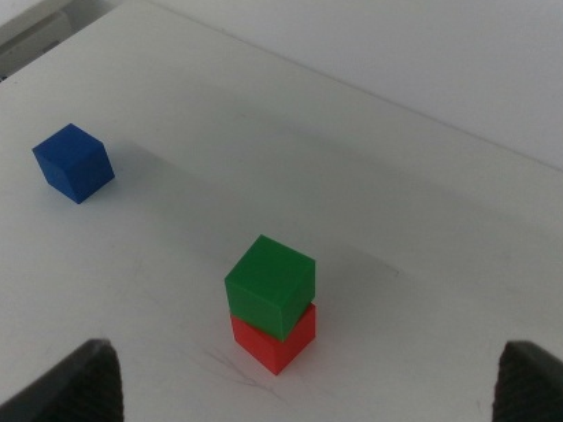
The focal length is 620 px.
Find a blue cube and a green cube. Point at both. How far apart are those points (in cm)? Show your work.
Blue cube: pixel (71, 154), depth ≈ 60.8 cm
Green cube: pixel (271, 277), depth ≈ 45.7 cm
Gap in the image plane ≈ 22.2 cm
Depth gap = 60.8 − 45.7 = 15.1 cm
Straight-line distance = √(gap in the image plane² + depth gap²) = √(22.2² + 15.1²) = 26.8 cm
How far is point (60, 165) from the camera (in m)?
0.598
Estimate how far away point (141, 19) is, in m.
0.856
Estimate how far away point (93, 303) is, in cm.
56.1
